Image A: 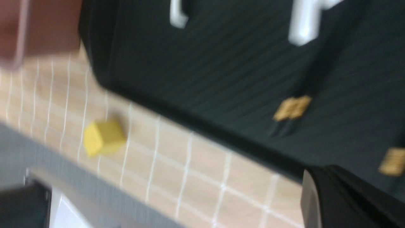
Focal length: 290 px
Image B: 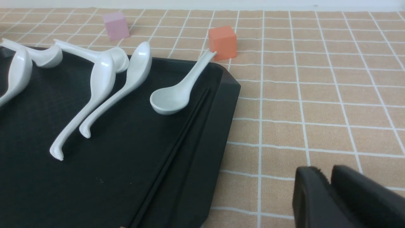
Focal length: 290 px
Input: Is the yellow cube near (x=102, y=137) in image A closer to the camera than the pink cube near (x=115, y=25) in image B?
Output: Yes.
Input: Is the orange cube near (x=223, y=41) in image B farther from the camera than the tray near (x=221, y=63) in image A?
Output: Yes.
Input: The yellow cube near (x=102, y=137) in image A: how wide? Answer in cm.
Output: 5.2 cm.
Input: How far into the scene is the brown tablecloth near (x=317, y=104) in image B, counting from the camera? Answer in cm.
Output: 35.1 cm.
